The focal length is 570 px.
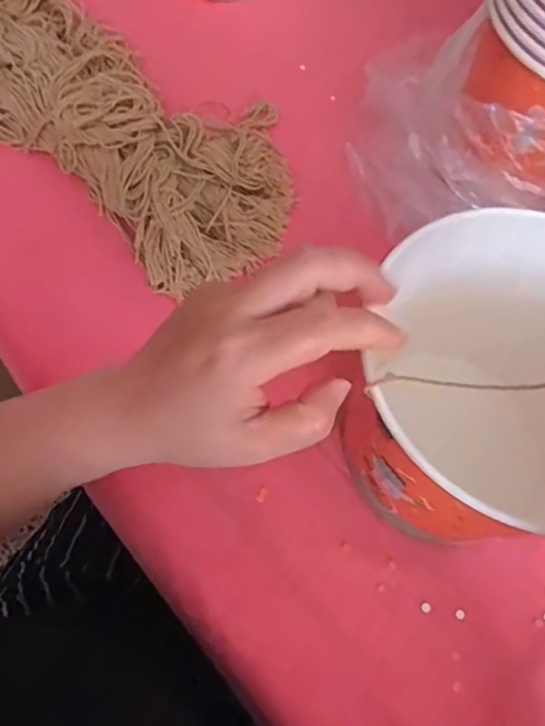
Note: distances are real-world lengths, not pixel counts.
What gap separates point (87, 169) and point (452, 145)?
27.0cm

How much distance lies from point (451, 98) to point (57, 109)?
291mm

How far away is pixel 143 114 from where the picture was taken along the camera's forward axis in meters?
0.426

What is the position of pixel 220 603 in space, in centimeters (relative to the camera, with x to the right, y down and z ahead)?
(-3.1, 14.4, 33.5)

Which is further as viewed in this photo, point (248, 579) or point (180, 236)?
point (180, 236)

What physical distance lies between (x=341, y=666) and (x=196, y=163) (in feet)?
1.159

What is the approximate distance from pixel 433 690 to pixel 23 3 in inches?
24.01

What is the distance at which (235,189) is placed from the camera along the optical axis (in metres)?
0.434

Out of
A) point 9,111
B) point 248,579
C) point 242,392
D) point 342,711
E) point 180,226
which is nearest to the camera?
point 242,392

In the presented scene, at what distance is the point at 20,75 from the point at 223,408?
0.376 metres

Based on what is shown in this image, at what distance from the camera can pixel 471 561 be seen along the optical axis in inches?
13.83

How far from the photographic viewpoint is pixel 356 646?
0.326 m

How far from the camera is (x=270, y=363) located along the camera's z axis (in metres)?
0.224

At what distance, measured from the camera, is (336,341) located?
0.744 feet

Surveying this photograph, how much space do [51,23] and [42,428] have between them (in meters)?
0.408

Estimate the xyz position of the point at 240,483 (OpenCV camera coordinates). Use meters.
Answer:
(-0.021, 0.077, 0.364)

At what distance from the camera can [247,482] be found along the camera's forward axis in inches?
14.34

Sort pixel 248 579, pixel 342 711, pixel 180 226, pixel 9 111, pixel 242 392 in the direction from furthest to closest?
1. pixel 9 111
2. pixel 180 226
3. pixel 248 579
4. pixel 342 711
5. pixel 242 392

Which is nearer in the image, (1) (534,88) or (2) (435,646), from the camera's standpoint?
(2) (435,646)

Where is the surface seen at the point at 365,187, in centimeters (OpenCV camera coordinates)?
(7.5, -14.2, 47.5)

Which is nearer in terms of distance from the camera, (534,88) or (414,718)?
(414,718)

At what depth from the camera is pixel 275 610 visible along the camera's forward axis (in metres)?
0.336

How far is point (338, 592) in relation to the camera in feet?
1.121
